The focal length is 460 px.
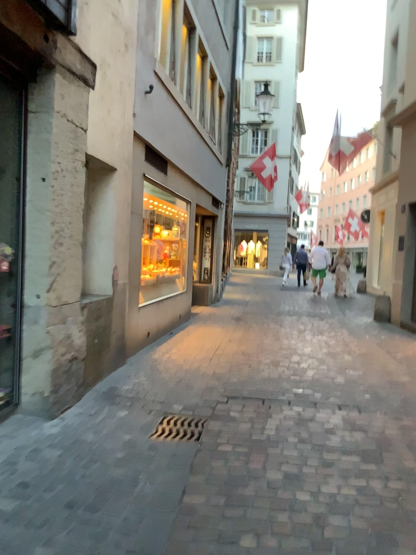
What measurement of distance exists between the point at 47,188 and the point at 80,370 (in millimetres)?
1507

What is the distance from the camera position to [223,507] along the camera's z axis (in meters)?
2.42

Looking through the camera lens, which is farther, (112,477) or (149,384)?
(149,384)

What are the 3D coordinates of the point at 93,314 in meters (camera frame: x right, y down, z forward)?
(-1.02, 0.38, 4.16)

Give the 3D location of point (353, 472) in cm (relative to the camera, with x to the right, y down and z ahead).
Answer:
(91, 125, 288)

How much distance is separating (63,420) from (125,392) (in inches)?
34.4

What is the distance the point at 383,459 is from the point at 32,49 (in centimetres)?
355

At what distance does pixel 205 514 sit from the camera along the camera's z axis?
236 cm

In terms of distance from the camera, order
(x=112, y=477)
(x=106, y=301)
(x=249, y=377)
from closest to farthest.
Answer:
1. (x=112, y=477)
2. (x=106, y=301)
3. (x=249, y=377)

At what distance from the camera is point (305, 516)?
7.73 ft

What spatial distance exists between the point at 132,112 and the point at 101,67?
657mm

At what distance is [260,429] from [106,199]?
2604mm

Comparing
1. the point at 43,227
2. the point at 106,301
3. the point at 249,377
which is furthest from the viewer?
the point at 249,377

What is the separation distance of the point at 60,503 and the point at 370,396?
124 inches

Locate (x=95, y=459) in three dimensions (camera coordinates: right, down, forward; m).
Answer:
(-0.69, 1.16, 2.86)

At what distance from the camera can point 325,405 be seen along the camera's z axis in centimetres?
415

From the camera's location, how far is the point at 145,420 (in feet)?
11.8

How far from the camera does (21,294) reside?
11.4ft

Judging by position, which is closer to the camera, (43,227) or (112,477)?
(112,477)

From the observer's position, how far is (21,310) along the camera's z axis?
3.48 metres

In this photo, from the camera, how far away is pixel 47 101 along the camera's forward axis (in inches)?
130

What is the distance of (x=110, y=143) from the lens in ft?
14.6
